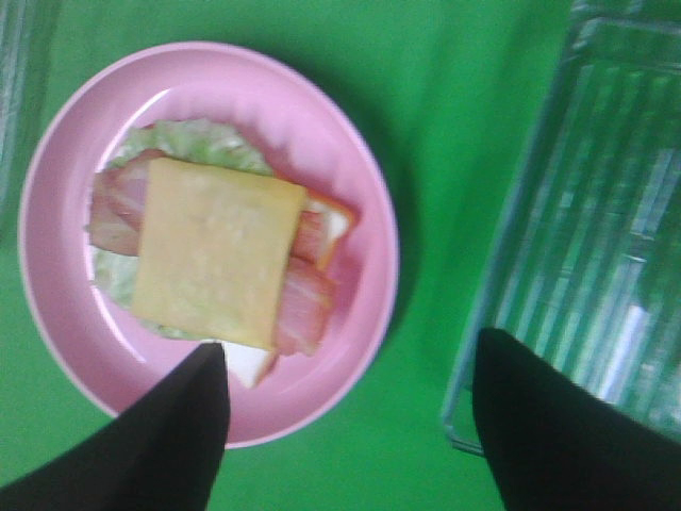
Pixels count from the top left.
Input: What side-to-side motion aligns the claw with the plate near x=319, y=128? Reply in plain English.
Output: 0.7 cm left or so.
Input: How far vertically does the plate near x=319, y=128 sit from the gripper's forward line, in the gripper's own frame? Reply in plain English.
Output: Should be 2.7 cm up.
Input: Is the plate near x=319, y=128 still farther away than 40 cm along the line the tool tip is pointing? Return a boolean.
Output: false
